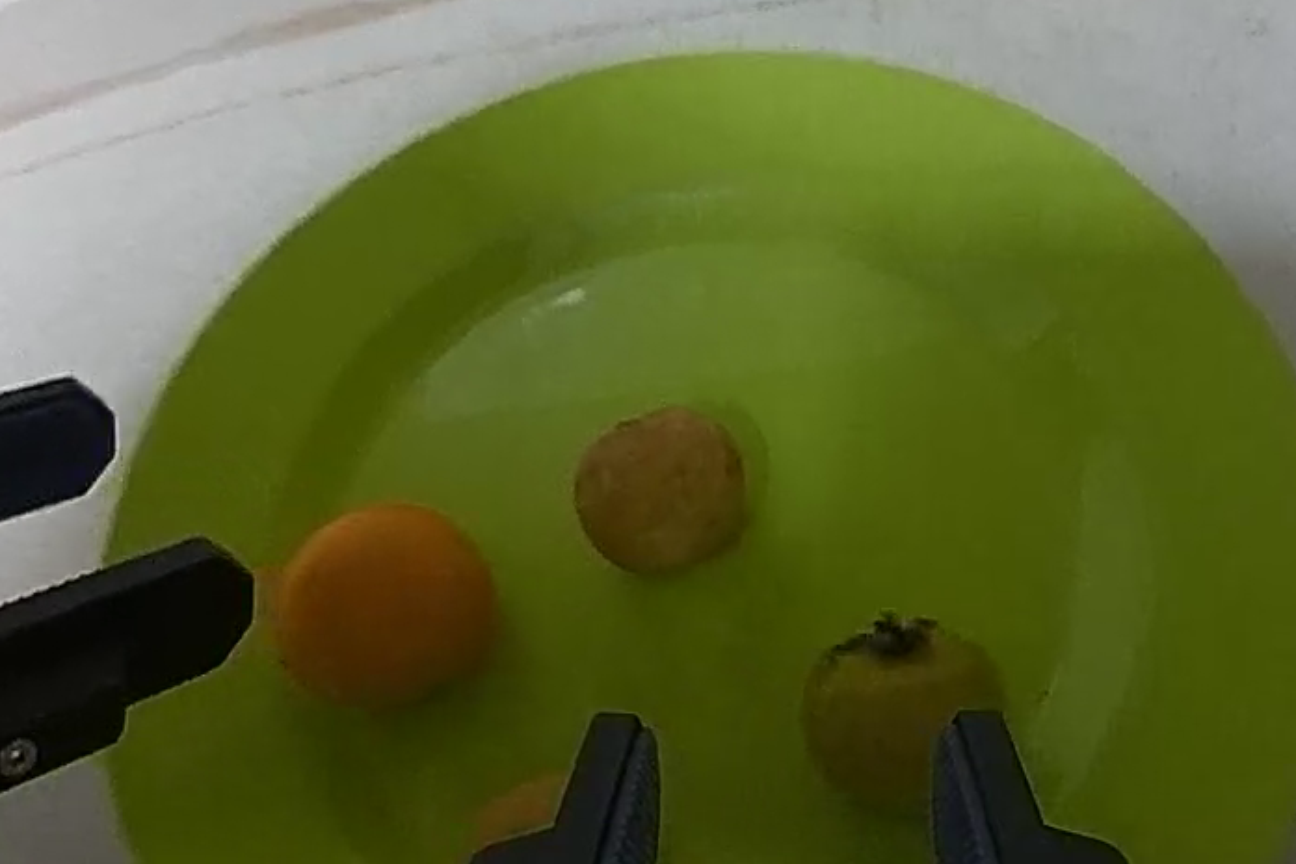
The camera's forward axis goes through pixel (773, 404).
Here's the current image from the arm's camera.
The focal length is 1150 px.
[request] Relative to the camera, where is the dark calyx? Axes are x right, y down, z forward; units are cm.
[reply] 1.4, 2.9, 16.3
